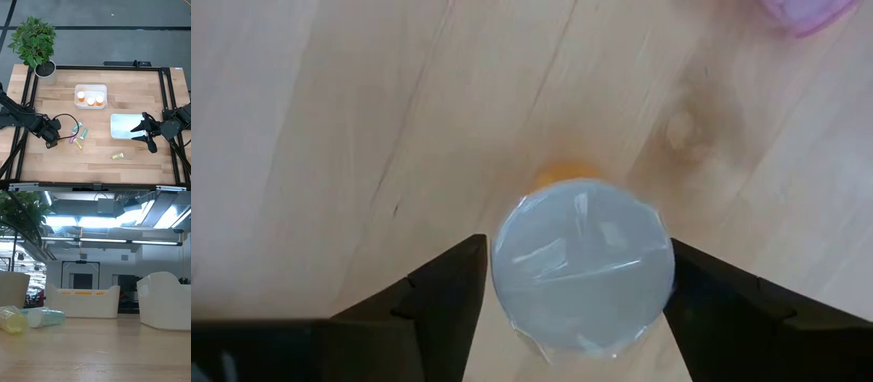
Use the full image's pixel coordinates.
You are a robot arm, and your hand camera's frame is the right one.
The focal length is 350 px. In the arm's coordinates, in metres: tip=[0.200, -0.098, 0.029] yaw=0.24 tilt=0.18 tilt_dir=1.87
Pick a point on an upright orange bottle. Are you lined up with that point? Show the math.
Upright orange bottle: at (580, 278)
Going straight down, the gripper lands at: (566, 253)
Error right in the image ≈ 0.001 m
Error up in the image ≈ 0.002 m
Image right, in the arm's axes = (cos(yaw), sin(yaw)) = (cos(0.24), sin(0.24)) = (0.971, 0.238)
Image up, in the arm's axes = (-sin(yaw), cos(yaw)) = (-0.238, 0.971)
Move = error right * image right + error up * image up = 0.001 * (0.971, 0.238) + 0.002 * (-0.238, 0.971) = (0.000, 0.002) m
Target = tip + move = (0.200, -0.098) + (0.000, 0.002) = (0.200, -0.096) m
Length of the move = sqrt(0.000^2 + 0.002^2) = 0.002 m
Lined up (within 0.02 m)? 0.002 < 0.02, so yes
